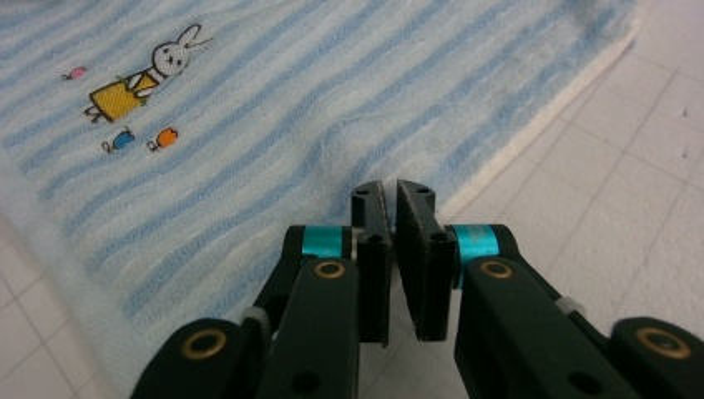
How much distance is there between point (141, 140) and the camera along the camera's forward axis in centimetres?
13.7

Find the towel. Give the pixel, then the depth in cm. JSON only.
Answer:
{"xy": [332, 100], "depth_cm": 14.1}

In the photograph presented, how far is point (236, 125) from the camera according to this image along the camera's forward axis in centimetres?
13.8

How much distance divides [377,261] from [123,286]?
0.08 metres

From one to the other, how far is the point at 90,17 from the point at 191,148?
10.7 centimetres

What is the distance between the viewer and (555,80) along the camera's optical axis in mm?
140

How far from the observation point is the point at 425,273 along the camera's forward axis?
0.246ft

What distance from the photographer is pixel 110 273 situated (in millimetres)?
112

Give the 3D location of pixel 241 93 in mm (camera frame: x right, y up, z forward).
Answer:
(-44, 42, 145)

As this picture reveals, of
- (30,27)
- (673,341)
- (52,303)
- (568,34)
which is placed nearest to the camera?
(673,341)

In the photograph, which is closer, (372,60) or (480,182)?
(480,182)

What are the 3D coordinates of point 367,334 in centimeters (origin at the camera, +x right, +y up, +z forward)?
(0.4, -3.0, 7.9)

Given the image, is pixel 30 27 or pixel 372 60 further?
pixel 30 27

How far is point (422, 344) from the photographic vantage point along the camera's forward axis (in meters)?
0.10

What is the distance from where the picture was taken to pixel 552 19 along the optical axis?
0.16m

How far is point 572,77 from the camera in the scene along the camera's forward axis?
0.458 ft

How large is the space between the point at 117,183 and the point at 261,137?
0.176 feet

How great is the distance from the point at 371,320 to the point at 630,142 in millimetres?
113
